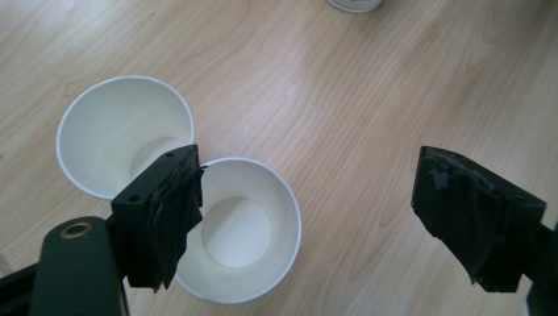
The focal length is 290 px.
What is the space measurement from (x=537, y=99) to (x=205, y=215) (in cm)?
33.7

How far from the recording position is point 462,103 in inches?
10.79

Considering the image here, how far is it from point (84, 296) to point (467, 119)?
312 millimetres

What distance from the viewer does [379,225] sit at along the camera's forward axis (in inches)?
9.14

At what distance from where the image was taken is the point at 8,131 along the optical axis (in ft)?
0.750

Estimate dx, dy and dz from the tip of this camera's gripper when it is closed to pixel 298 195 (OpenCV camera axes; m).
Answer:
(0.006, 0.029, 0.123)

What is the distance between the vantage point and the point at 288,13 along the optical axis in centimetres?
28.7

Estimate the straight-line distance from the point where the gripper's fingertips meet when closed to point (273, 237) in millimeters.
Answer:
120

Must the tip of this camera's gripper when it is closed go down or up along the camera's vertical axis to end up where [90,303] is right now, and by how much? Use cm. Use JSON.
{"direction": "down", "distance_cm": 2.2}

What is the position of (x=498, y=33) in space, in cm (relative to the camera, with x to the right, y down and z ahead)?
(23.5, -13.4, 30.4)

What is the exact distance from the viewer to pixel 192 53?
0.868 feet

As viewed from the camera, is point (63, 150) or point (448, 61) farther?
point (448, 61)

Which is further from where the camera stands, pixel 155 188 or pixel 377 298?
pixel 377 298

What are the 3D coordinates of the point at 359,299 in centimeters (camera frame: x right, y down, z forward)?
(6.1, 10.6, 21.4)

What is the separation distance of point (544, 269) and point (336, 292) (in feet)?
0.571

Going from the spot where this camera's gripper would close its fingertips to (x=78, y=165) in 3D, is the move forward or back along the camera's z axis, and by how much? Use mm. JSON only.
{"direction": "forward", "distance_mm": 44}

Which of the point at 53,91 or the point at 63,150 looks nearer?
the point at 63,150

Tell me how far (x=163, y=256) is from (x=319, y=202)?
0.570 feet

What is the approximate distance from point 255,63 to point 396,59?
139 millimetres

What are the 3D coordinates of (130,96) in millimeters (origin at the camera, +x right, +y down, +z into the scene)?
(-92, -38, 176)

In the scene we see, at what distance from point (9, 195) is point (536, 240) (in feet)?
0.988

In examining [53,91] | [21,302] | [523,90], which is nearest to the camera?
[21,302]

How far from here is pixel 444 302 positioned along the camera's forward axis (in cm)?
21.9

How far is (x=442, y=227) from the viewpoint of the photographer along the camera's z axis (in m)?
0.082

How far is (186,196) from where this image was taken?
0.271 ft

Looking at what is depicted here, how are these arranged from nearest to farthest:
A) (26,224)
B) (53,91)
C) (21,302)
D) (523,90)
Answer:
(21,302), (26,224), (53,91), (523,90)

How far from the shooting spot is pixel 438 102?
10.71 inches
